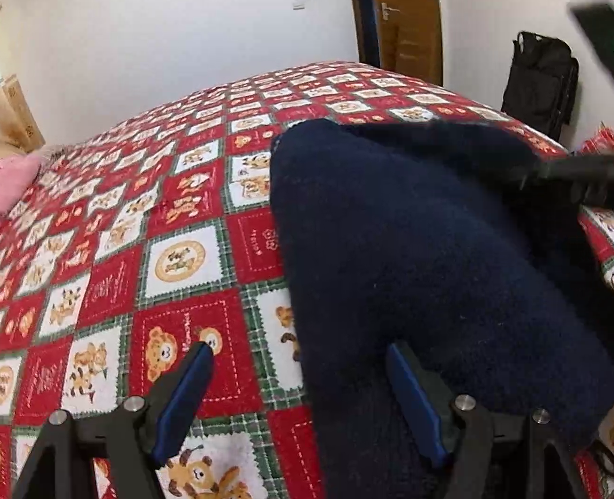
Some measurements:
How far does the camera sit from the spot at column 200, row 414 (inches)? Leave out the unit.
5.7
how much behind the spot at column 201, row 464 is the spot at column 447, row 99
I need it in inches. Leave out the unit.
16.5
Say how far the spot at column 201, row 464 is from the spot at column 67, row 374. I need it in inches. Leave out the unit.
6.2
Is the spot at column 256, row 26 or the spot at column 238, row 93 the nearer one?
spot at column 238, row 93
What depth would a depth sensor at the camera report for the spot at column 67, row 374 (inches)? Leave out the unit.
6.6
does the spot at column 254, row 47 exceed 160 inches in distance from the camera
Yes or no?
No.
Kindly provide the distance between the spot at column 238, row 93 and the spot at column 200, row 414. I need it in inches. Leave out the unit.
37.1
